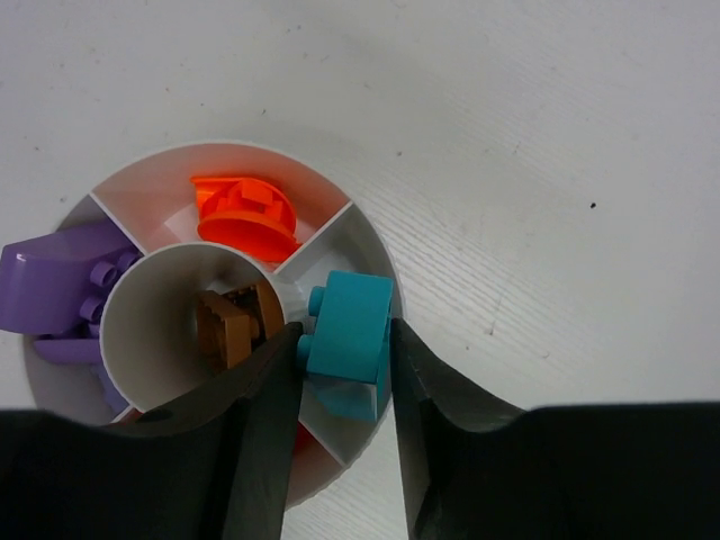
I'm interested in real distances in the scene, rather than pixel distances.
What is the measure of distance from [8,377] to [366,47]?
289mm

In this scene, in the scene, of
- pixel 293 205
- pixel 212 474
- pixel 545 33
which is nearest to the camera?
pixel 212 474

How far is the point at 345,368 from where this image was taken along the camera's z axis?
5.17 inches

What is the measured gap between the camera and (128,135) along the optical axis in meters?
0.265

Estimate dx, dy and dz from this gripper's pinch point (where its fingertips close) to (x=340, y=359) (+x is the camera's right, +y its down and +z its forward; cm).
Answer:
(-0.1, 0.6, -1.7)

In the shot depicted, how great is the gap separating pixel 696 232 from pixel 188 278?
305 mm

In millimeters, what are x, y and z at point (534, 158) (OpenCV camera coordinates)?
(109, -73, 279)

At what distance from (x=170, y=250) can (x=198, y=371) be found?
2.75 inches

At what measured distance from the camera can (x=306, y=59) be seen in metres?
0.274

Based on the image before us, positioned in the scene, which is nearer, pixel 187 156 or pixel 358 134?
pixel 187 156

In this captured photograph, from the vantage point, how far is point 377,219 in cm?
27.1

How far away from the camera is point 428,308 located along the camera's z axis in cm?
26.9

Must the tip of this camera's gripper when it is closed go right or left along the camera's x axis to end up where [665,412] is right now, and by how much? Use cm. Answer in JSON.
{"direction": "right", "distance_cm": 2.8}

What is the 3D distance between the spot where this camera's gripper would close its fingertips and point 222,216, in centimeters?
9.0

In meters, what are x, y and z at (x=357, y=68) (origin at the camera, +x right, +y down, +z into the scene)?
(-0.003, -0.128, 0.276)

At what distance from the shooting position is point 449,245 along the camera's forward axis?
272 millimetres

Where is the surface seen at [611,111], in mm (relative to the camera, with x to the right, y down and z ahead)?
(161, -104, 284)

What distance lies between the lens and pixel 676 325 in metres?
0.278

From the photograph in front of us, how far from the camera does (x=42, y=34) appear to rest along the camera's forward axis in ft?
0.872

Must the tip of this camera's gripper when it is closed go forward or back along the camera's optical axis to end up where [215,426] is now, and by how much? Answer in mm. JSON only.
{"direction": "back", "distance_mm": 83}

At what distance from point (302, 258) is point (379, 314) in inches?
2.12

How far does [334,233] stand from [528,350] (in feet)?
0.511

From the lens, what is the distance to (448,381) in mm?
91

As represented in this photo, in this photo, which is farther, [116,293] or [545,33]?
[545,33]

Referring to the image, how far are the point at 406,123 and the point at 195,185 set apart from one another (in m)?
0.137

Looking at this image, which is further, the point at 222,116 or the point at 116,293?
the point at 222,116

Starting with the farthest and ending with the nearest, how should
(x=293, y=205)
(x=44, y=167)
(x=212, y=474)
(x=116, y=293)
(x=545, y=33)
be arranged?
(x=545, y=33) → (x=44, y=167) → (x=293, y=205) → (x=116, y=293) → (x=212, y=474)
